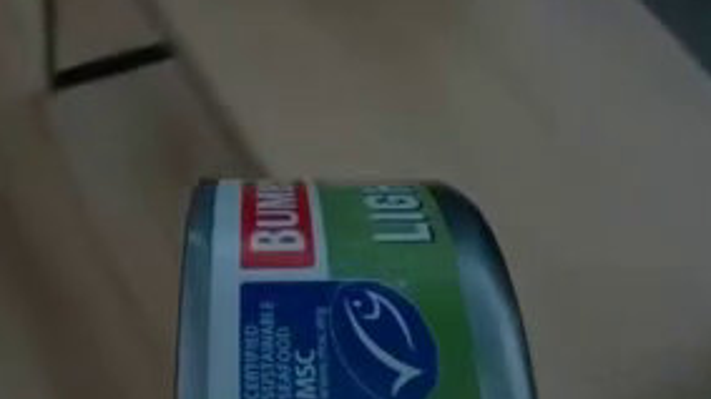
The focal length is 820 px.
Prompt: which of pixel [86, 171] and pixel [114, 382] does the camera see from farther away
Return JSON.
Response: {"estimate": "pixel [86, 171]"}

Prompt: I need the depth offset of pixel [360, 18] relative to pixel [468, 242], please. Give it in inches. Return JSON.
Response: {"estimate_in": 8.9}

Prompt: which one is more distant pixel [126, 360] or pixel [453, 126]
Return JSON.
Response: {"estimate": "pixel [126, 360]"}

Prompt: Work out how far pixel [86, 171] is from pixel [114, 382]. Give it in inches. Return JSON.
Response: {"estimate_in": 4.6}

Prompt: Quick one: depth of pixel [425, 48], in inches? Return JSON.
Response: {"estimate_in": 12.4}

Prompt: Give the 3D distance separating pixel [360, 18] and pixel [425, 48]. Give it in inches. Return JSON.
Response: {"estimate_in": 1.1}

